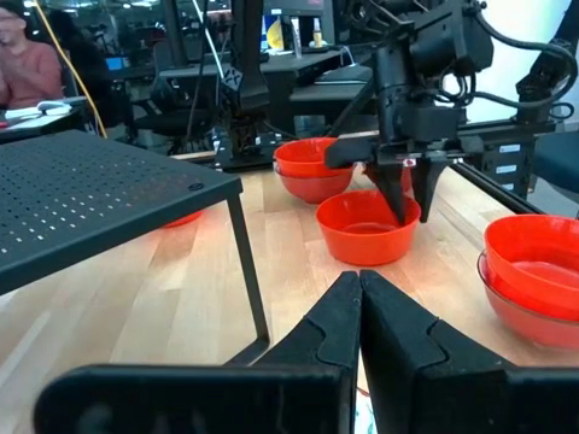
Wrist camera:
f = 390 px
What's the range from the camera to the spot at [126, 45]? Tell me briefly.

Roughly 282.4 centimetres from the viewpoint.

What is the depth value of the spot at [278, 203]? Tell me briefly.

60.5 centimetres.

Estimate how far from the lens the spot at [243, 397] is. Tell me briefly.

It's about 3.5 centimetres away.

What's the range from the camera to the spot at [563, 186]? Tell me briefly.

Depth: 146.7 centimetres.

